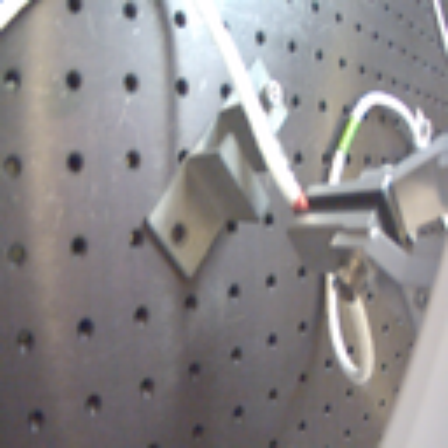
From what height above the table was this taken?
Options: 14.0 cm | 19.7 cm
14.0 cm
